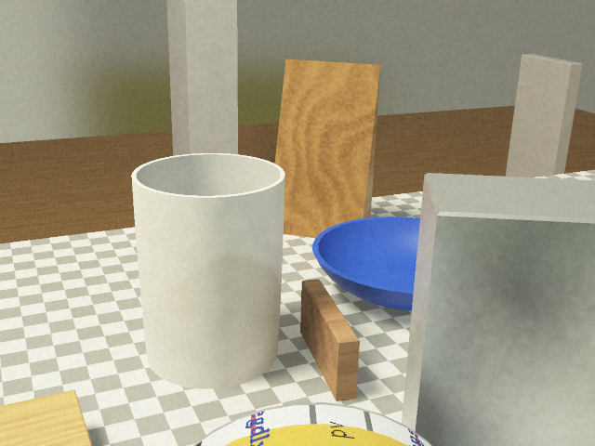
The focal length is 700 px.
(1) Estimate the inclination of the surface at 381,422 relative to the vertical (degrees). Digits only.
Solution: 68
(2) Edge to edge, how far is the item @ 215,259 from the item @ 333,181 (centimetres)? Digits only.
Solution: 11.6
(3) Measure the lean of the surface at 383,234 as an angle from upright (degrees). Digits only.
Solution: 40
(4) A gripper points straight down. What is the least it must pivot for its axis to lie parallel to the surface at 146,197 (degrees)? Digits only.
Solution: 0
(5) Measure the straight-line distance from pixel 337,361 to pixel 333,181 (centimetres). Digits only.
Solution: 18.3
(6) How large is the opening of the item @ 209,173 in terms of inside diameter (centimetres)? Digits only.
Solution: 5.7
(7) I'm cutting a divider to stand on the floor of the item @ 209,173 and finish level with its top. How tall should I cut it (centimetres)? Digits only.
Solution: 7.5
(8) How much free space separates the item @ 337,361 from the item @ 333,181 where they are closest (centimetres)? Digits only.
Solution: 11.3
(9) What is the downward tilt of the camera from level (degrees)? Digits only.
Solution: 21
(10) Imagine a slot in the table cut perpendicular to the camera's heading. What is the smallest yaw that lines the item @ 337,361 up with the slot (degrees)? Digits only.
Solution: 76
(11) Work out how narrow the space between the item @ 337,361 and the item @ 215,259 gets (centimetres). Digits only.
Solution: 1.2
